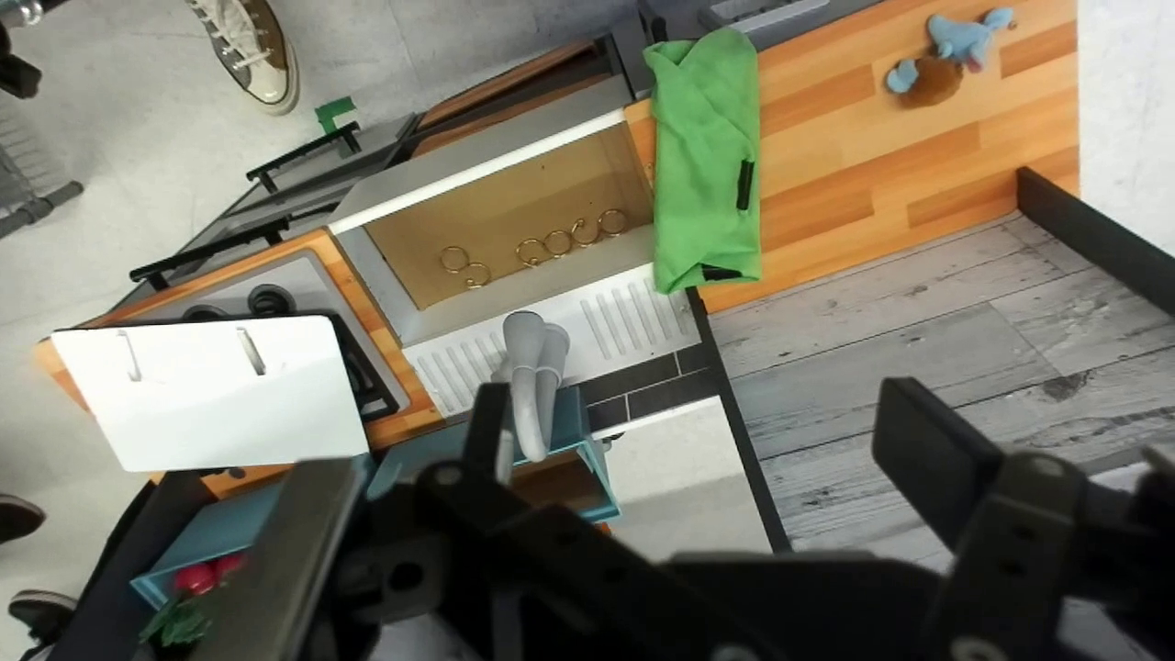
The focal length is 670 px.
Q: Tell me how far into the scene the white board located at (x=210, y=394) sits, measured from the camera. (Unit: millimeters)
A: 765 millimeters
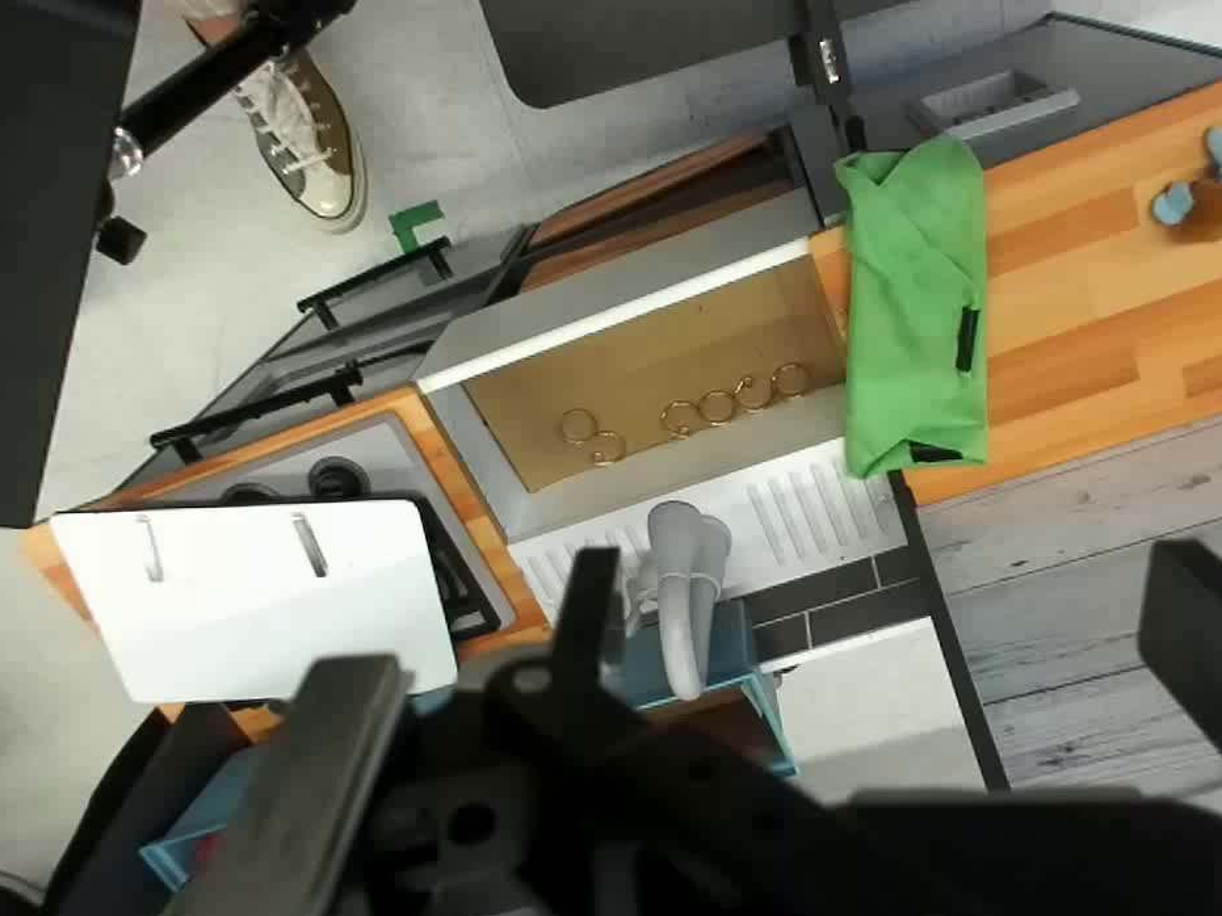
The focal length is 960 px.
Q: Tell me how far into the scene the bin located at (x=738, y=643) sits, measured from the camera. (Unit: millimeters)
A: 703 millimeters
